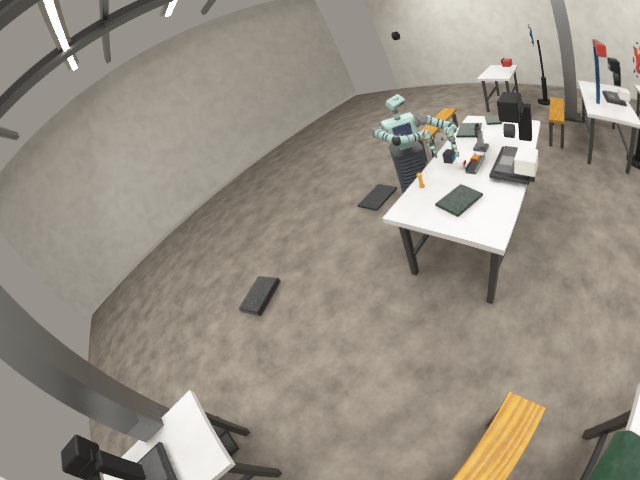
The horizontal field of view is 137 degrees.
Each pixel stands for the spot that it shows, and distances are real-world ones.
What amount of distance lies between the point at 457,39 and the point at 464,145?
244.68 inches

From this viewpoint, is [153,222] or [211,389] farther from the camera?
[153,222]

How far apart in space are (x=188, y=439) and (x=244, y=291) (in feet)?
7.50

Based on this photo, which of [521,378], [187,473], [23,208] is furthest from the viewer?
[23,208]

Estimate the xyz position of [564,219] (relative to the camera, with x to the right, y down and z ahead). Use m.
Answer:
(2.679, -0.225, 2.072)

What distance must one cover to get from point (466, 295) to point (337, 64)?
10.31m

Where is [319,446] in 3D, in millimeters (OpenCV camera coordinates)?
(-4, 1617, 1670)

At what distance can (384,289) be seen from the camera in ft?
8.50

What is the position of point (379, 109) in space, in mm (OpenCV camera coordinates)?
(1722, -3777, 7016)

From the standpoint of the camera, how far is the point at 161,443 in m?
1.25

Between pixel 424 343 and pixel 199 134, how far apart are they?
7559 millimetres

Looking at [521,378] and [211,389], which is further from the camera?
[211,389]

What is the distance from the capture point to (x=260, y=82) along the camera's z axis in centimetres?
749.2

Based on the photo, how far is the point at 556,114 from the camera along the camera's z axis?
262.8 centimetres

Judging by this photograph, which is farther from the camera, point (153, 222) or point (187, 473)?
point (153, 222)

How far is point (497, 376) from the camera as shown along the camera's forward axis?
1.50 metres

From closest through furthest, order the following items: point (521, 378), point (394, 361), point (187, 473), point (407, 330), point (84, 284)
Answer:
point (187, 473), point (521, 378), point (394, 361), point (407, 330), point (84, 284)

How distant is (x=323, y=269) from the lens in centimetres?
317.0

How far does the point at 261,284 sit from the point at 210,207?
4.18 meters

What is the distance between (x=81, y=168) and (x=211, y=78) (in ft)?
14.68

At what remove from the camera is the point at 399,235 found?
10.013ft

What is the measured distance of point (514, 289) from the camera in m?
1.92

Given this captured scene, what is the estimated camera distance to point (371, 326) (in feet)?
7.69
